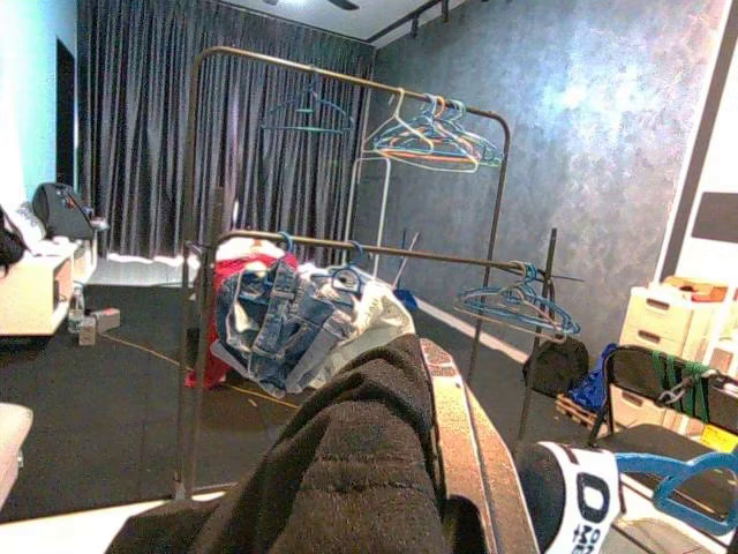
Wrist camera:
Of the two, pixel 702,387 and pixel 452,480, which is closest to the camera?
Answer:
pixel 452,480
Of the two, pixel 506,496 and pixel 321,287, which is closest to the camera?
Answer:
pixel 506,496
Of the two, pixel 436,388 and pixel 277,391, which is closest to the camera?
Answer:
pixel 436,388
